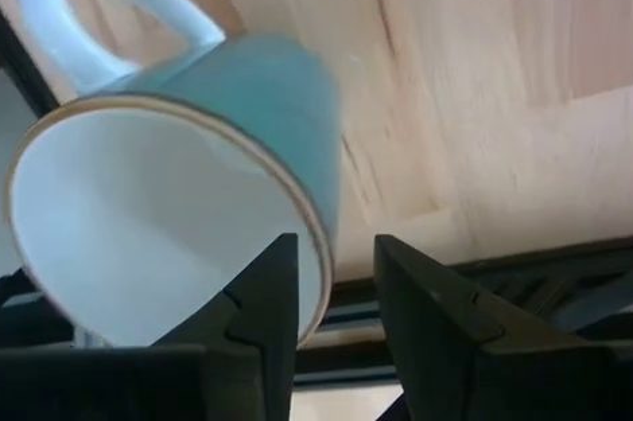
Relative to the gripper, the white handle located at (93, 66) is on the left.
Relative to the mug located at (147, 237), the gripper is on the right.
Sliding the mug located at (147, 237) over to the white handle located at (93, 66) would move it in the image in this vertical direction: up.
